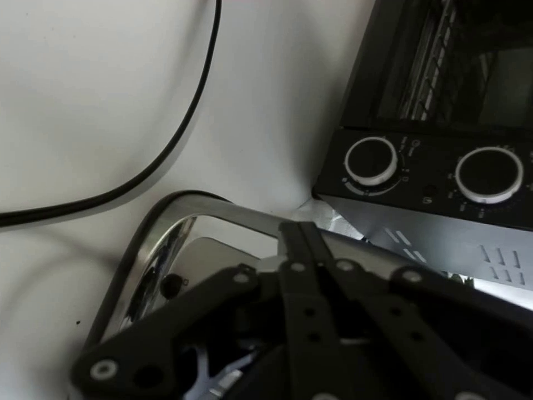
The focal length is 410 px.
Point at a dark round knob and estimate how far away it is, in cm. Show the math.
Pixel: (488, 170)
Edges: (489, 146), (489, 203)
Size in the image = 203 - 146 = 57 px
True size: about 4.4 cm
Depth = focal length * true size / size in the image = 410 * 4.4 / 57 = 31.6 cm
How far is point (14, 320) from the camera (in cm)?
21.3
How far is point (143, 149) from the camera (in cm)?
25.9
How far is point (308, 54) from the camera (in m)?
0.379
